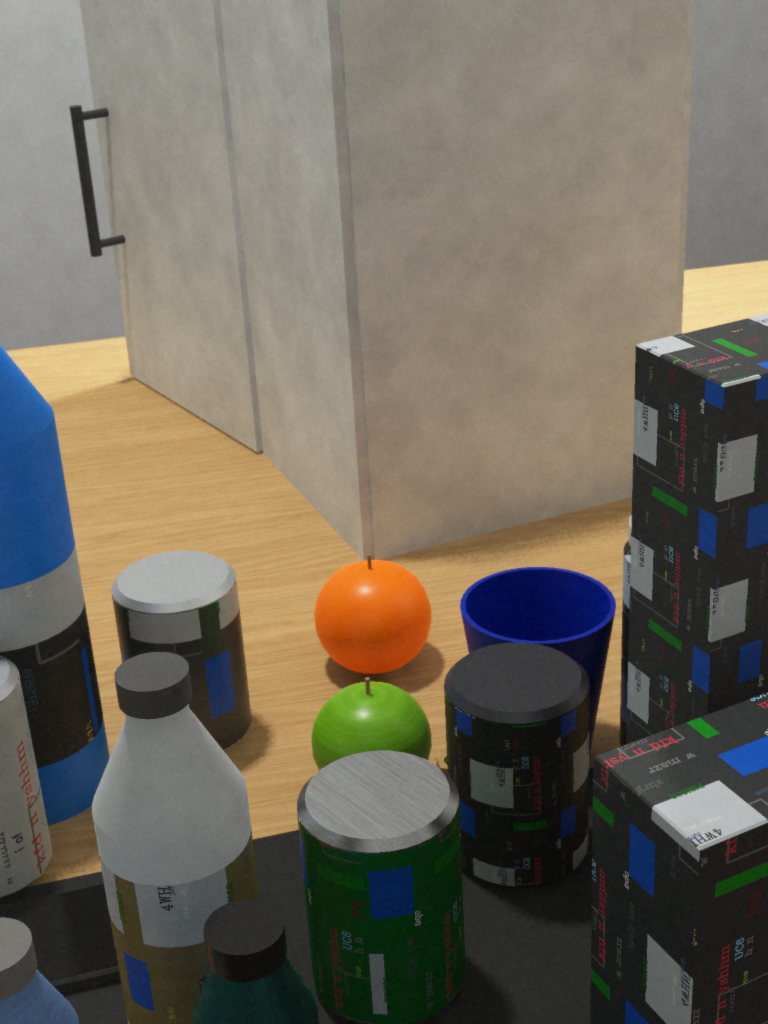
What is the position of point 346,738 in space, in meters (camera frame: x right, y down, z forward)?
(-0.021, 0.125, 0.810)

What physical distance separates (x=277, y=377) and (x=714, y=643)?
0.692 meters

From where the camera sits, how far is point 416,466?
3.592ft

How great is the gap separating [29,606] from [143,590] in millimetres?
89

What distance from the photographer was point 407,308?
1.041 metres

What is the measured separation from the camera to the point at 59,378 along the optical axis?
4.956 feet

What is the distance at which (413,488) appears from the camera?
43.36 inches

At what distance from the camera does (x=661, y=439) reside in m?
0.577

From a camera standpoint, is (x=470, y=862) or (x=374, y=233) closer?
(x=470, y=862)

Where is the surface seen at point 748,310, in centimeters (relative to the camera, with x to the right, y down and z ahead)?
(39.4, -21.8, 158.9)

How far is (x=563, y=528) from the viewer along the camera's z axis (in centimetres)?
114.5

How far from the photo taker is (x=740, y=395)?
53.8 cm

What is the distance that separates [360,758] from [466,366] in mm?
452

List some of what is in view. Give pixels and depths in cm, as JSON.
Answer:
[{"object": "bottle", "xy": [168, 839], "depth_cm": 59.0}]

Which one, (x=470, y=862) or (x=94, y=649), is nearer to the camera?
(x=470, y=862)

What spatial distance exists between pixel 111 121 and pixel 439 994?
3.076 feet

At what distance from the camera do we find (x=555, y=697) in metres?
0.730

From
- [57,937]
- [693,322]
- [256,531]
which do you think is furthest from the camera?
[693,322]
